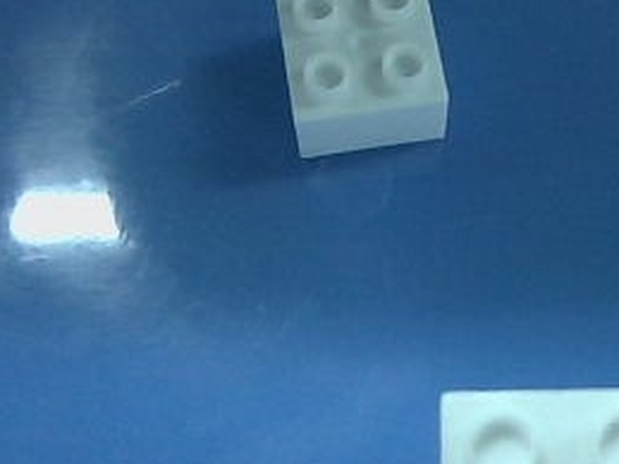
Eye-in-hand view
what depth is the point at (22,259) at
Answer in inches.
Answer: approximately 9.5 inches
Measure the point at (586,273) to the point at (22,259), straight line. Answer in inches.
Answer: approximately 4.6 inches
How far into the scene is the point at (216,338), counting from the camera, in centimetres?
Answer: approximately 23.2 centimetres
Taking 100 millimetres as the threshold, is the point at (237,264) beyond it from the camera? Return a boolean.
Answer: true
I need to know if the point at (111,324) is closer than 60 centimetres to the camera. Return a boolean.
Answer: true
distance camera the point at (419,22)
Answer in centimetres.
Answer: approximately 22.9 centimetres
